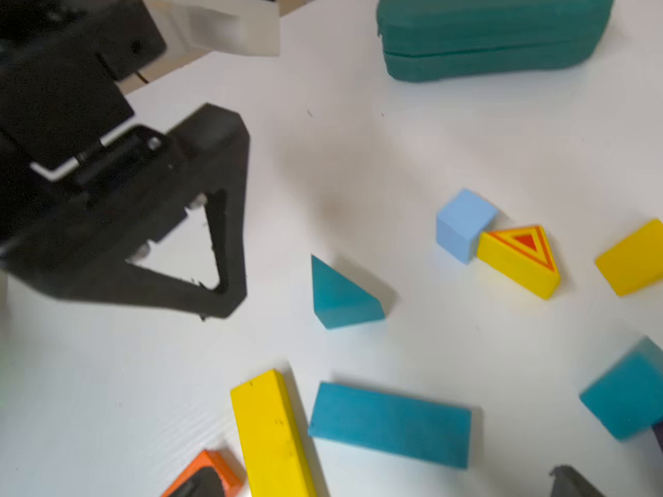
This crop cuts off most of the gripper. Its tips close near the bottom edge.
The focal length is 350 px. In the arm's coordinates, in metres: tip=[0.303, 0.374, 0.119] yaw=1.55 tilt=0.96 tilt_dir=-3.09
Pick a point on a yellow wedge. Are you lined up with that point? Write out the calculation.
Yellow wedge: at (642, 255)
Spot straight below the gripper: (401, 490)
Error right in the picture: about 0.153 m
Error up in the picture: about 0.123 m
Picture right, in the arm's axes = (cos(yaw), sin(yaw)) = (cos(1.55), sin(1.55)) = (0.021, 1.000)
Picture up, in the arm's axes = (-sin(yaw), cos(yaw)) = (-1.000, 0.021)
Move = error right * picture right + error up * picture up = 0.153 * (0.021, 1.000) + 0.123 * (-1.000, 0.021) = (-0.120, 0.156) m
New position = tip + move = (0.303, 0.374) + (-0.120, 0.156) = (0.183, 0.530) m
Length of the move = sqrt((-0.120)^2 + 0.156^2) = 0.197 m
Lined up (within 0.02 m)? 0.197 >= 0.02, so no
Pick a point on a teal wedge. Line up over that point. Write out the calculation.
Teal wedge: at (340, 298)
Spot straight below the gripper: (401, 490)
Error right in the picture: about -0.037 m
Error up in the picture: about 0.101 m
Picture right, in the arm's axes = (cos(yaw), sin(yaw)) = (cos(1.55), sin(1.55)) = (0.021, 1.000)
Picture up, in the arm's axes = (-sin(yaw), cos(yaw)) = (-1.000, 0.021)
Move = error right * picture right + error up * picture up = -0.037 * (0.021, 1.000) + 0.101 * (-1.000, 0.021) = (-0.102, -0.035) m
New position = tip + move = (0.303, 0.374) + (-0.102, -0.035) = (0.201, 0.339) m
Length of the move = sqrt((-0.102)^2 + (-0.035)^2) = 0.108 m
Already lined up (within 0.02 m)? 0.108 >= 0.02, so no
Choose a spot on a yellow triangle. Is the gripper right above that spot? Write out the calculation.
Yellow triangle: at (518, 258)
Spot straight below the gripper: (401, 490)
Error right in the picture: about 0.077 m
Error up in the picture: about 0.123 m
Picture right, in the arm's axes = (cos(yaw), sin(yaw)) = (cos(1.55), sin(1.55)) = (0.021, 1.000)
Picture up, in the arm's axes = (-sin(yaw), cos(yaw)) = (-1.000, 0.021)
Move = error right * picture right + error up * picture up = 0.077 * (0.021, 1.000) + 0.123 * (-1.000, 0.021) = (-0.121, 0.080) m
New position = tip + move = (0.303, 0.374) + (-0.121, 0.080) = (0.182, 0.454) m
Length of the move = sqrt((-0.121)^2 + 0.080^2) = 0.145 m
Lined up (within 0.02 m)? 0.145 >= 0.02, so no
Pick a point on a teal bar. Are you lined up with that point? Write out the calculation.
Teal bar: at (391, 423)
Spot straight below the gripper: (401, 490)
Error right in the picture: about -0.005 m
Error up in the picture: about 0.031 m
Picture right, in the arm's axes = (cos(yaw), sin(yaw)) = (cos(1.55), sin(1.55)) = (0.021, 1.000)
Picture up, in the arm's axes = (-sin(yaw), cos(yaw)) = (-1.000, 0.021)
Move = error right * picture right + error up * picture up = -0.005 * (0.021, 1.000) + 0.031 * (-1.000, 0.021) = (-0.031, -0.004) m
New position = tip + move = (0.303, 0.374) + (-0.031, -0.004) = (0.272, 0.370) m
Length of the move = sqrt((-0.031)^2 + (-0.004)^2) = 0.031 m
Lined up (within 0.02 m)? 0.031 >= 0.02, so no
